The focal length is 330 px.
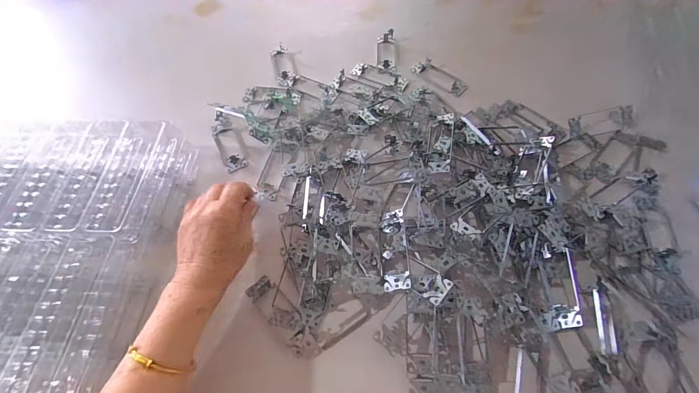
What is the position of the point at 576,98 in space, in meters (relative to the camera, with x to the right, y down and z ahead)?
(0.412, -0.178, 0.599)

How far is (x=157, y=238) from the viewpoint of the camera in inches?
16.94

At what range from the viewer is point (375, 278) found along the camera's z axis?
40.3 cm

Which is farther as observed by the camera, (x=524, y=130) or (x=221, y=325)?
(x=524, y=130)

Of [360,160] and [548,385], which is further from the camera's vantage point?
[360,160]

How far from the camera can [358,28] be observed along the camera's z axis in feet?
2.289

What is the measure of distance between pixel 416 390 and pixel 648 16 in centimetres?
84.3

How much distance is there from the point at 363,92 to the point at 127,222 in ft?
1.275

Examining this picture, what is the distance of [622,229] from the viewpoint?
43.3cm

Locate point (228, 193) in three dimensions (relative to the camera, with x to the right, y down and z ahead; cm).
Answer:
(-14.5, -0.4, 39.4)

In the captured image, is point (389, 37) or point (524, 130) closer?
point (524, 130)

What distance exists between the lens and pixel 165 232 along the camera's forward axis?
1.448 feet

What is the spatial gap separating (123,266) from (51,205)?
14.3cm

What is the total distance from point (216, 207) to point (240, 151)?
18.9cm

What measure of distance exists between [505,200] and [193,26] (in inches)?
29.71

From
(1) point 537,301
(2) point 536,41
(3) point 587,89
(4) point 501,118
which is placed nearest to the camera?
(1) point 537,301

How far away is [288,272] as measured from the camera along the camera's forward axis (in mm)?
427

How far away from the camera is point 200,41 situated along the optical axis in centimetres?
75.9

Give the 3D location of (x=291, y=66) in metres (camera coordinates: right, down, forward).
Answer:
(-0.112, -0.253, 0.640)

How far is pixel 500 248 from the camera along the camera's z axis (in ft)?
1.306

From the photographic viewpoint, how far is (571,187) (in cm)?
48.7

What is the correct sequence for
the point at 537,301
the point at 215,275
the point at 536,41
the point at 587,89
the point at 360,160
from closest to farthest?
the point at 215,275 → the point at 537,301 → the point at 360,160 → the point at 587,89 → the point at 536,41

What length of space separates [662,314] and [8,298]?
76.0 cm
